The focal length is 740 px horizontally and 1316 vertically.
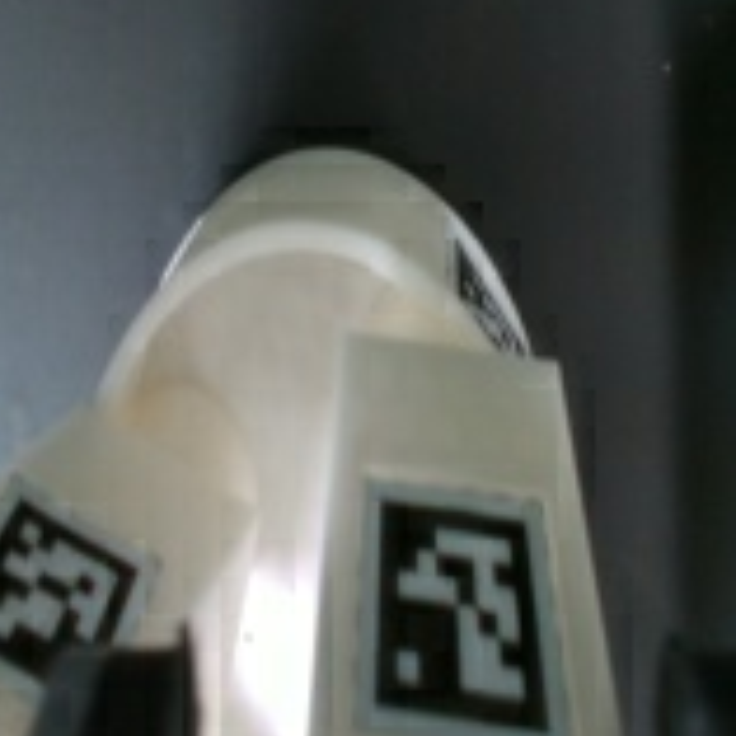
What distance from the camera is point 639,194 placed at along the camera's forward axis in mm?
152

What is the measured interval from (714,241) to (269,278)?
92mm

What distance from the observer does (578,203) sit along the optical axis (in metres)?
0.154

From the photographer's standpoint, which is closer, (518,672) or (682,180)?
(518,672)

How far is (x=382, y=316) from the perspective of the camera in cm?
13.5

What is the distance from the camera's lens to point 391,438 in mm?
109

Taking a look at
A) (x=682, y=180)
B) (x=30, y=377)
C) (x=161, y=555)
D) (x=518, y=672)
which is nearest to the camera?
(x=518, y=672)

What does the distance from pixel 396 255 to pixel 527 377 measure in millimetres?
28

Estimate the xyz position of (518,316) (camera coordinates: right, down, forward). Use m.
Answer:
(0.033, -0.006, 0.160)

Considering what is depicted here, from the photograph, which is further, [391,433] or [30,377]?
[30,377]

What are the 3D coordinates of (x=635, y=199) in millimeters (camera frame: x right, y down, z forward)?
(55, -20, 153)

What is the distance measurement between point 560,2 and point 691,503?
0.071m

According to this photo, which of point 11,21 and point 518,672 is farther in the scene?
point 11,21

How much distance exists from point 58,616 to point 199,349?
4.0 centimetres

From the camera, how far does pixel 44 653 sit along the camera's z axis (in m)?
0.105

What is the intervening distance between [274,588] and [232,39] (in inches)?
2.52

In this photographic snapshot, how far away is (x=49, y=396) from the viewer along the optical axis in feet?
0.570

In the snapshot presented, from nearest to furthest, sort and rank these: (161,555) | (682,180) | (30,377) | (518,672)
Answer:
(518,672), (161,555), (682,180), (30,377)

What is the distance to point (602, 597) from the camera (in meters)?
0.173

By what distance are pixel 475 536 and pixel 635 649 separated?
91 mm

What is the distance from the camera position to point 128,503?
0.126 m

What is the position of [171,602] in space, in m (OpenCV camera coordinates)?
(-0.031, 0.021, 0.118)

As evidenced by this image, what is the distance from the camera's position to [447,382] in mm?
108
